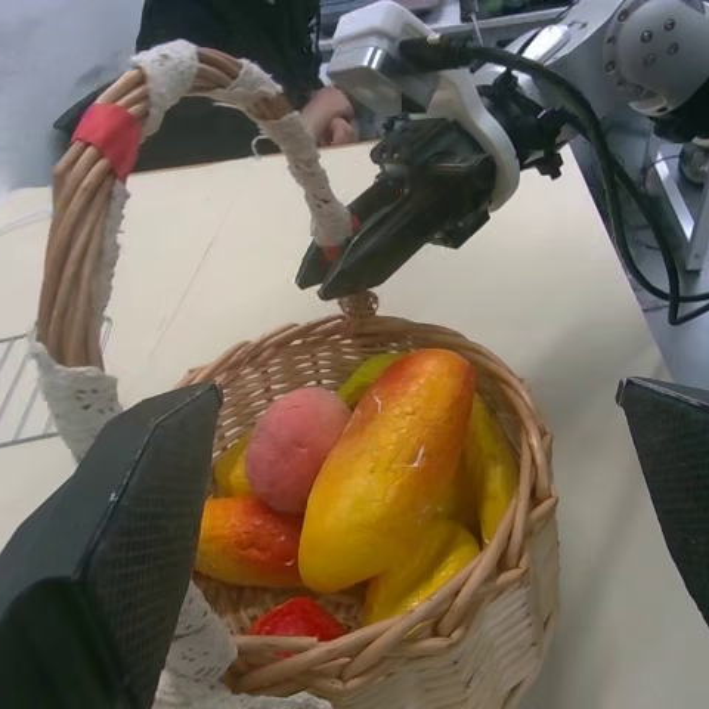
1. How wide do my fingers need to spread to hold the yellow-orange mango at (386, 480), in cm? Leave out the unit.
5.3
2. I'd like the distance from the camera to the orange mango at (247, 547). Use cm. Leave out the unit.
26.2
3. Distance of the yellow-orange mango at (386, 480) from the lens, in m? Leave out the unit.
0.230
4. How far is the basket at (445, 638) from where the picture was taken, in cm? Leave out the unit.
17.4
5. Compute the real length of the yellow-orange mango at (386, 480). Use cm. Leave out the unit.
11.3
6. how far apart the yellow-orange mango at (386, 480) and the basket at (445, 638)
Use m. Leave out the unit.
0.068
